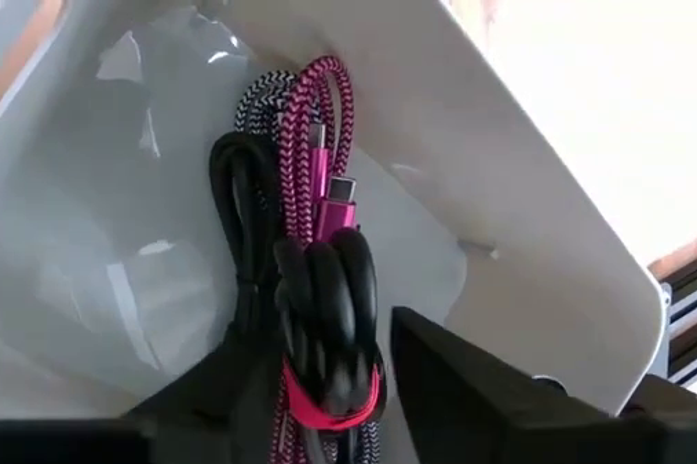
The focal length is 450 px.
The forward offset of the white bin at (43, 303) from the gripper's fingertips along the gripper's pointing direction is 3.7 cm.
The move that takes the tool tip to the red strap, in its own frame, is 0.7 cm to the left, 2.1 cm down and 0.9 cm back.
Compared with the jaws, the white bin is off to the left.
